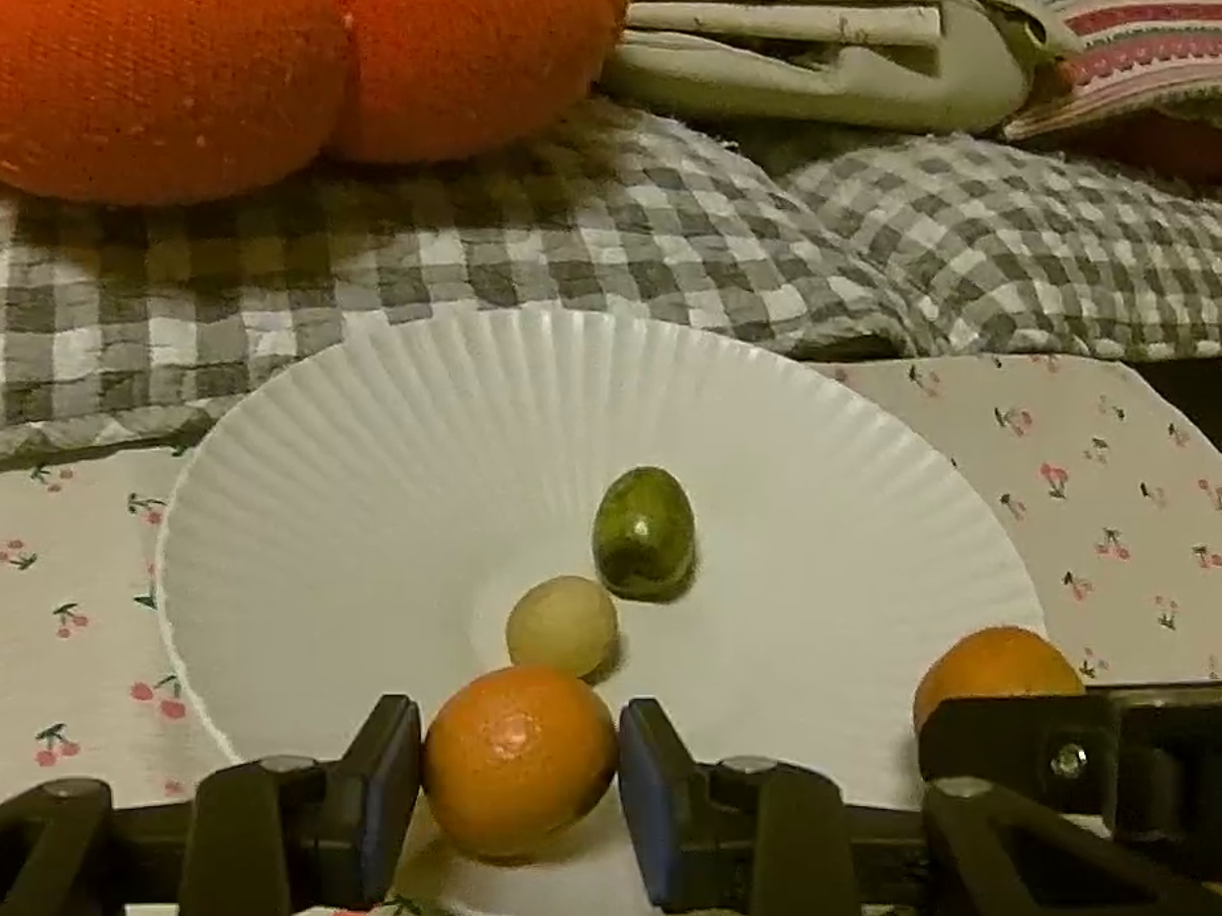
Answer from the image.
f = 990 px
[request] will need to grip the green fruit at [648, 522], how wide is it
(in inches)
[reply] About 1.0in.
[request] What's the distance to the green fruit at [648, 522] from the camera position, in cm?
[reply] About 25.3cm.
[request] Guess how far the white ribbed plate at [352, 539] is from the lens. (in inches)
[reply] About 9.7in.
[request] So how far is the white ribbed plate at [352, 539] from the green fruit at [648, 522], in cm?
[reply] About 7.5cm.
